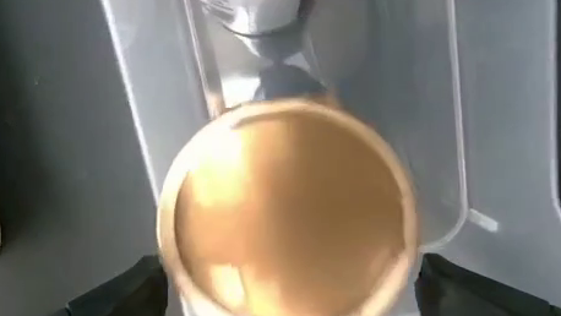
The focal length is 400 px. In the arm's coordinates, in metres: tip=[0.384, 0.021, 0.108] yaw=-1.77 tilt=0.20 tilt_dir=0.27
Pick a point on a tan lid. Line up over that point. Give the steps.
Tan lid: pixel (287, 222)
Going straight down, the gripper lands at: (291, 275)
Offset right in the image ~ -0.001 m
Offset up in the image ~ 0.018 m
Image right, in the arm's axes = (cos(yaw), sin(yaw)) = (cos(-1.77), sin(-1.77)) = (-0.198, -0.980)
Image up, in the arm's axes = (-sin(yaw), cos(yaw)) = (0.980, -0.198)
Move = offset right * image right + offset up * image up = -0.001 * (-0.198, -0.980) + 0.018 * (0.980, -0.198) = (0.018, -0.003) m
Target = tip + move = (0.384, 0.021) + (0.018, -0.003) = (0.402, 0.018) m
Distance to move = sqrt(0.018**2 + (-0.003)**2) = 0.018 m
Lined up before the move (within 0.02 m)? 0.018 < 0.02, so yes
